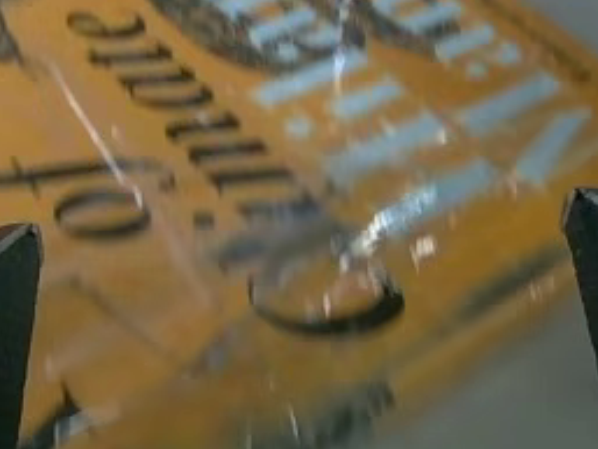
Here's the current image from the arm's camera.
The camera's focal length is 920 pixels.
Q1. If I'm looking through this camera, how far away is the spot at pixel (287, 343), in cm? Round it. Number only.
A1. 16

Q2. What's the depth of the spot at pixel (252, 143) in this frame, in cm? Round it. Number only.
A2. 19

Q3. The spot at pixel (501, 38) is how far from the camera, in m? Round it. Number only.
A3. 0.23

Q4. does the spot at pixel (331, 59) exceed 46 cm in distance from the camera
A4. No

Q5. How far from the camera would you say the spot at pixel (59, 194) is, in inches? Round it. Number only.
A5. 7

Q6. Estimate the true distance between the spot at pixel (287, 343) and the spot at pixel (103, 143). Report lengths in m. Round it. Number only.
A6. 0.06

